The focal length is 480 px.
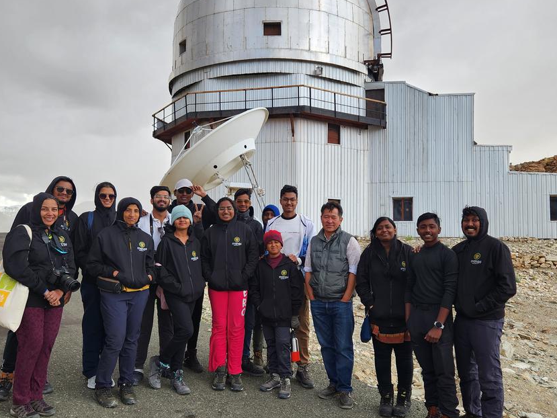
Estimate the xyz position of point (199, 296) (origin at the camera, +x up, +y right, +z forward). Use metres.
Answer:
(-0.96, -0.88, 5.26)

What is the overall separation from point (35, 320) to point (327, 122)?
18079mm

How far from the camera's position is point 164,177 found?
1295 centimetres

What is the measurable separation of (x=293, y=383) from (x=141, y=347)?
1.77 metres

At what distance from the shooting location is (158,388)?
5033mm

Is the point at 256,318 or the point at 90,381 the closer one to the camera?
the point at 90,381

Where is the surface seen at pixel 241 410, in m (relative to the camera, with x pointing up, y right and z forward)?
(-1.95, -0.36, 4.58)

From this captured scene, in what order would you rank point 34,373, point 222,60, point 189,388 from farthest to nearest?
point 222,60, point 189,388, point 34,373

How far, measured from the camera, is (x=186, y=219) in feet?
16.8

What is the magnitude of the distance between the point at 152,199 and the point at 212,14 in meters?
18.1

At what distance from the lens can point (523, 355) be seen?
8.28 metres

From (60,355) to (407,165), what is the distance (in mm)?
18340

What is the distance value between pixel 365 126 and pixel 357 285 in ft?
58.9

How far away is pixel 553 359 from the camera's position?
323 inches

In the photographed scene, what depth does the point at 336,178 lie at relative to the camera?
21.2 m

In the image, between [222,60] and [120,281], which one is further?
[222,60]

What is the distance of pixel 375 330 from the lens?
15.3 ft

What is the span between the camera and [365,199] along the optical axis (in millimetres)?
22037

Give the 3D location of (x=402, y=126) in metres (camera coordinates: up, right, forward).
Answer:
(3.80, 5.68, 21.76)

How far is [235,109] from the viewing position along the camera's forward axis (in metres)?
20.5

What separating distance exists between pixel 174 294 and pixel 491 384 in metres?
3.13

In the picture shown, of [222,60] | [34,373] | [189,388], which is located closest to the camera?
[34,373]

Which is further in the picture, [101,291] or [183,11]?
[183,11]
